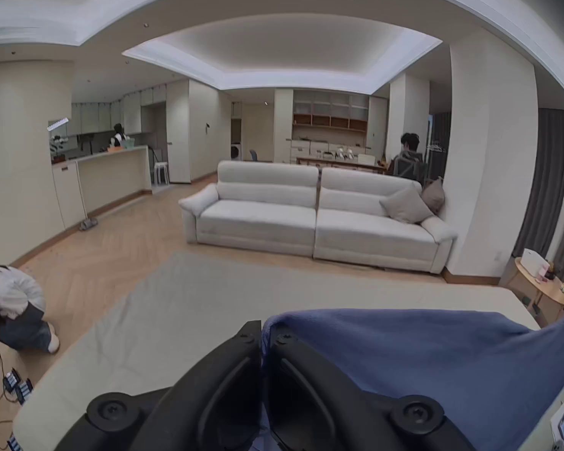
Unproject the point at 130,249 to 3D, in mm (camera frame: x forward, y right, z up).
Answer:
(1865, -1551, -238)

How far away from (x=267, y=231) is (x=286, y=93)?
4588 millimetres

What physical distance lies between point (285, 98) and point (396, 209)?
4.427 meters

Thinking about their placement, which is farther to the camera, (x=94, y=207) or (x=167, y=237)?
(x=94, y=207)

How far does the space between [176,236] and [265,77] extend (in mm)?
4533

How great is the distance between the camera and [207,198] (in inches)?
86.00

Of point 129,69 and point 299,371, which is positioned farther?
point 129,69

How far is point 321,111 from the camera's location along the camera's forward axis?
503.7 cm

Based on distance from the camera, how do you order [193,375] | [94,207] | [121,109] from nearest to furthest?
[193,375] → [94,207] → [121,109]

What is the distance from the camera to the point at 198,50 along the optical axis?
273.4cm

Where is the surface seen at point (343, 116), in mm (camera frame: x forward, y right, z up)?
(5003, 1602, 2785)

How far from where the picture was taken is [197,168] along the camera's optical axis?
475.6 centimetres

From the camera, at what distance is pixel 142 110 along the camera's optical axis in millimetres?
3997

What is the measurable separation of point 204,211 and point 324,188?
4.190ft

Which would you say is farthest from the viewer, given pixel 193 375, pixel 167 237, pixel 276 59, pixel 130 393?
pixel 276 59

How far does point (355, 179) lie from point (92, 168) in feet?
11.788

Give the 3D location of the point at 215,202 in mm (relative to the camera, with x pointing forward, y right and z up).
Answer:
(2301, -728, 255)

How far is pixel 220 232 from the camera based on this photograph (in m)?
1.986

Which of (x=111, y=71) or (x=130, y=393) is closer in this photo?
(x=130, y=393)

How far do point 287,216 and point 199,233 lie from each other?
34.39 inches

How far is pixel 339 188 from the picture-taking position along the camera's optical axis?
2.247 m

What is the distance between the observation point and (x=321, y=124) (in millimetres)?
5166

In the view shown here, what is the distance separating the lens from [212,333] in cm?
61.0
